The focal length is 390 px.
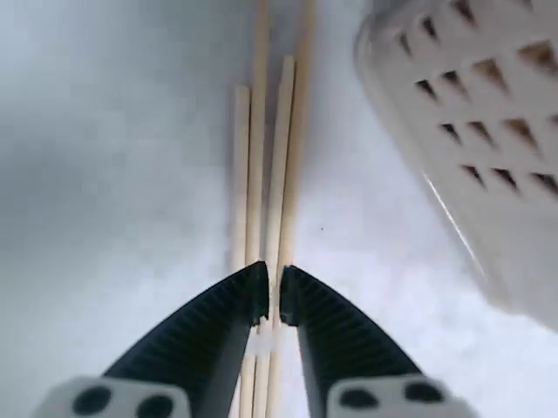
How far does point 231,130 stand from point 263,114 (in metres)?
0.013

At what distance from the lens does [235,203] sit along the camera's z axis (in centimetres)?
15.1

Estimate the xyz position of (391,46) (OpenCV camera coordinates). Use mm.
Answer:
(32, -51, 124)

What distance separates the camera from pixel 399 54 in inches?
4.76

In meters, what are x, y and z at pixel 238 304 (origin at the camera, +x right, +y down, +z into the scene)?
(-0.014, 0.027, 0.110)

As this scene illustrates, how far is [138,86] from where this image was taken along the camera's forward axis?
5.51 inches

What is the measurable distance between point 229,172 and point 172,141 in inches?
0.93

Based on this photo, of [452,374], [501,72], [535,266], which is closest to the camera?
[501,72]

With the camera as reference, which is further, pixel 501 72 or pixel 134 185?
pixel 134 185

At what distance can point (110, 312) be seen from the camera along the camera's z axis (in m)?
0.152

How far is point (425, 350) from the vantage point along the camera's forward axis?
172mm

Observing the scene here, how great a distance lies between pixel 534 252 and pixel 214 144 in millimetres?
113

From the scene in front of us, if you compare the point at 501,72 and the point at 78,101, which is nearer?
the point at 501,72

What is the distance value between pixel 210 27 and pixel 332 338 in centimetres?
11.2

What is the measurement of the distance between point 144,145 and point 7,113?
0.046m

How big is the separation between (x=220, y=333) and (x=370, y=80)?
4.11 inches

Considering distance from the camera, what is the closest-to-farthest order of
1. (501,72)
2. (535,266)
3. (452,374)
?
(501,72) → (535,266) → (452,374)

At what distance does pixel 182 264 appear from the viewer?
0.500 ft

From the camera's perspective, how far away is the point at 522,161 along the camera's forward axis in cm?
9.8

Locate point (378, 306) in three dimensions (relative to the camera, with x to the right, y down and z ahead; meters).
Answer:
(0.038, 0.041, 0.166)

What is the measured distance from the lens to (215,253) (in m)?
0.153

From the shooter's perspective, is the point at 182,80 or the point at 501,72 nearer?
the point at 501,72

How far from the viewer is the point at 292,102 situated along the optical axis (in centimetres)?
14.8
